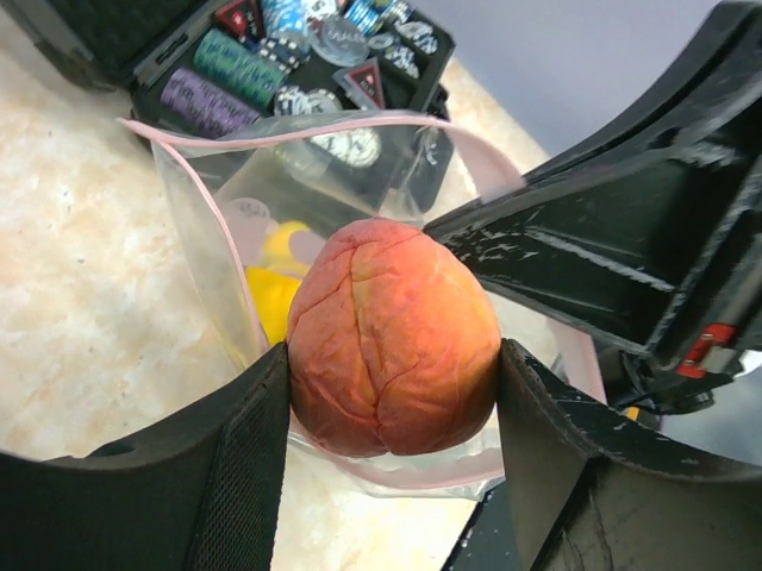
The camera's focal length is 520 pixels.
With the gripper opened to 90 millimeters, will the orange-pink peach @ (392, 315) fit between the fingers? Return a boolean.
true

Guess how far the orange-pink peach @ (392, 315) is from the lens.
roughly 0.124 meters

